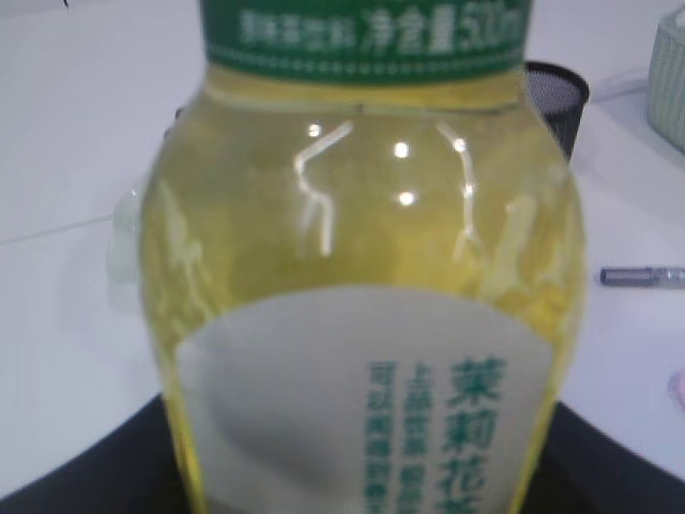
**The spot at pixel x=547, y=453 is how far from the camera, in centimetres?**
about 7.5 centimetres

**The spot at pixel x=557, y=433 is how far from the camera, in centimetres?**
about 8.1 centimetres

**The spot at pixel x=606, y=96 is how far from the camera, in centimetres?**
about 57.5 centimetres

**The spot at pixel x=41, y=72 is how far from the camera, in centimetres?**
about 71.8 centimetres

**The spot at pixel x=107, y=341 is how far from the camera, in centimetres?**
about 38.5 centimetres

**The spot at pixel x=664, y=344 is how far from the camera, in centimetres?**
about 34.9 centimetres

